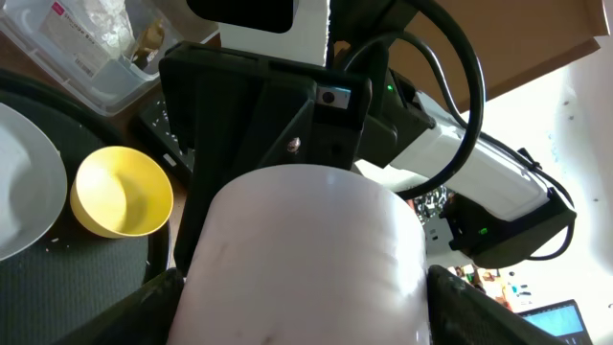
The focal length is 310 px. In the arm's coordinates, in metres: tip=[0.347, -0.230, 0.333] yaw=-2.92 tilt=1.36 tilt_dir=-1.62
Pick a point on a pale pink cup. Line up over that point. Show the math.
Pale pink cup: pixel (306, 259)
Going straight down, the gripper lands at: (304, 283)
Error right in the picture ≈ -0.020 m
Error up in the picture ≈ -0.007 m (measured parallel to the ground, though from here the point appears above the landing spot)
Picture right, in the arm's axes = (cos(yaw), sin(yaw)) = (cos(-2.92), sin(-2.92)) = (-0.976, -0.220)
Picture up, in the arm's axes = (-sin(yaw), cos(yaw)) = (0.220, -0.976)
Move = error right · picture right + error up · picture up = -0.020 · (-0.976, -0.220) + (-0.007) · (0.220, -0.976) = (0.018, 0.011) m
New position = tip + move = (0.347, -0.230) + (0.018, 0.011) = (0.365, -0.219) m
Distance to move = √(0.018² + 0.011²) = 0.021 m
Lined up to begin with (within 0.02 m)? 0.021 ≥ 0.02, so no
